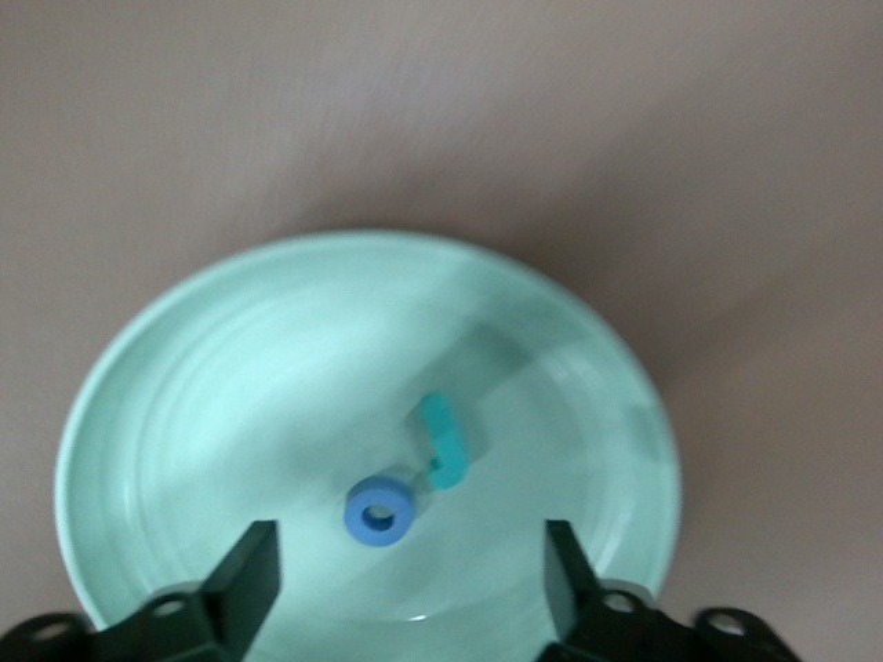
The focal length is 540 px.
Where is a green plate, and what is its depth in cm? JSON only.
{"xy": [265, 386], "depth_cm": 17.8}
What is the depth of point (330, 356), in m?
0.176
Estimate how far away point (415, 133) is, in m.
0.164
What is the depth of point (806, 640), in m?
0.230
